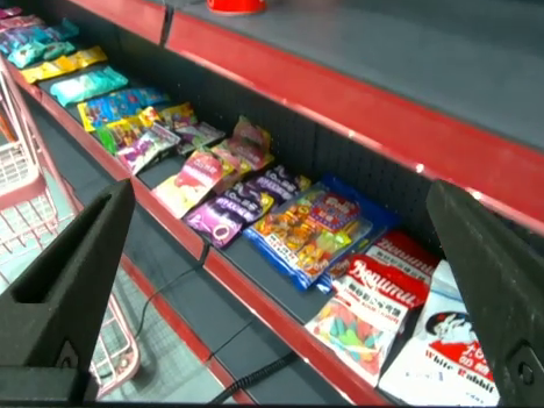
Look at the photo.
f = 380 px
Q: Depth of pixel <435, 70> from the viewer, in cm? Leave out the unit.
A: 32
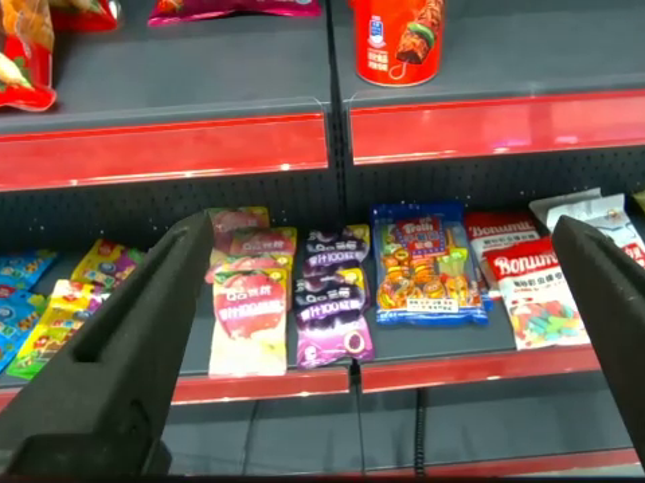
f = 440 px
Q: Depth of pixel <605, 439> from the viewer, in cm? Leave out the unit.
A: 87
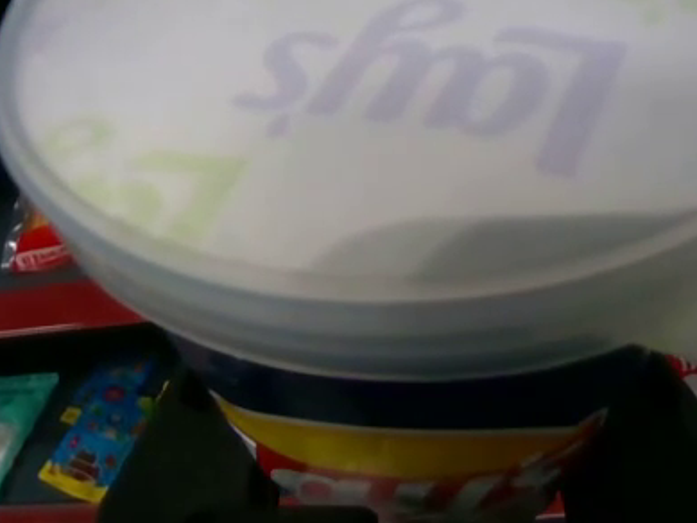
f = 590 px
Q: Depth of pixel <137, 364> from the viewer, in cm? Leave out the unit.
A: 96
